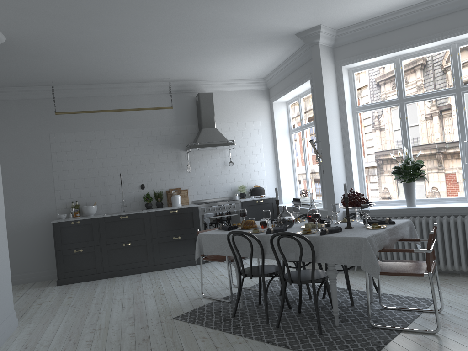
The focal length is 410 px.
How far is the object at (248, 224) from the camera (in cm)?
463.0
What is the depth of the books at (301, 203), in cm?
716.4
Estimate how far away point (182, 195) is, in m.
7.59
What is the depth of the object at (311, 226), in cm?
417.1
